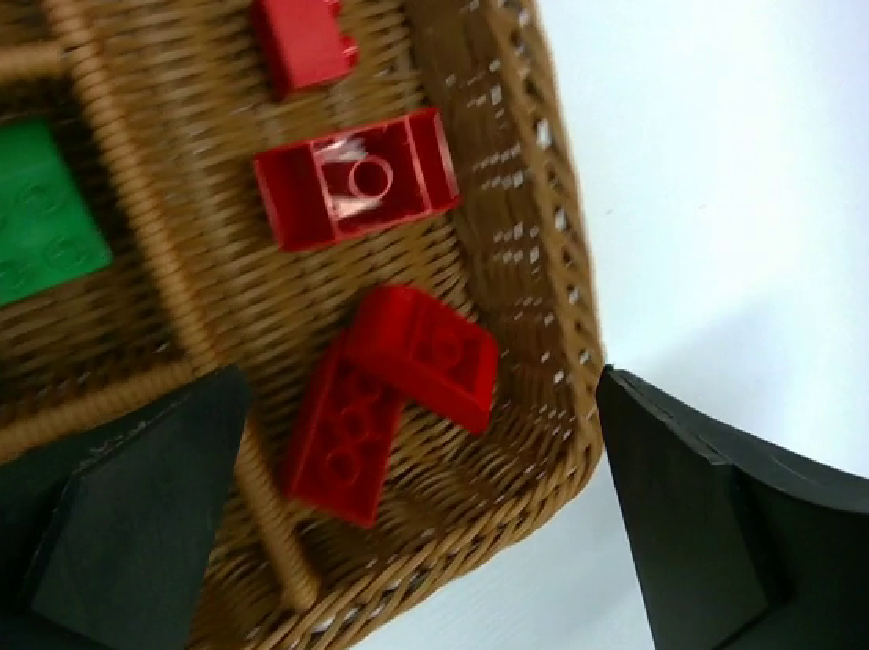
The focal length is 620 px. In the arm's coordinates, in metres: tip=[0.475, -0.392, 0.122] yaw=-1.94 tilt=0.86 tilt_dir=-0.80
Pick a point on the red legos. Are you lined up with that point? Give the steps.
Red legos: pixel (360, 178)
Going straight down, the gripper lands at: (321, 329)
Gap right in the picture ~ 0.002 m
Gap up in the picture ~ 0.052 m
Picture right, in the arm's axes = (cos(yaw), sin(yaw)) = (cos(-1.94), sin(-1.94)) = (-0.361, -0.933)
Picture up, in the arm's axes = (-sin(yaw), cos(yaw)) = (0.933, -0.361)
Move = gap right * picture right + gap up * picture up = 0.002 * (-0.361, -0.933) + 0.052 * (0.933, -0.361) = (0.048, -0.021) m
New position = tip + move = (0.475, -0.392) + (0.048, -0.021) = (0.523, -0.413) m
Length of the move = sqrt(0.048**2 + (-0.021)**2) = 0.052 m
Lined up (within 0.02 m)? 0.052 >= 0.02, so no
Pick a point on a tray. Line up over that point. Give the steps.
Tray: pixel (542, 239)
Going straight down, the gripper lands at: (321, 329)
Gap right in the picture ~ 0.065 m
Gap up in the picture ~ 0.033 m
Picture right, in the arm's axes = (cos(yaw), sin(yaw)) = (cos(-1.94), sin(-1.94)) = (-0.361, -0.933)
Picture up, in the arm's axes = (-sin(yaw), cos(yaw)) = (0.933, -0.361)
Move = gap right * picture right + gap up * picture up = 0.065 * (-0.361, -0.933) + 0.033 * (0.933, -0.361) = (0.007, -0.073) m
New position = tip + move = (0.475, -0.392) + (0.007, -0.073) = (0.482, -0.465) m
Length of the move = sqrt(0.007**2 + (-0.073)**2) = 0.073 m
Lined up to begin with (within 0.02 m)? 0.073 >= 0.02, so no
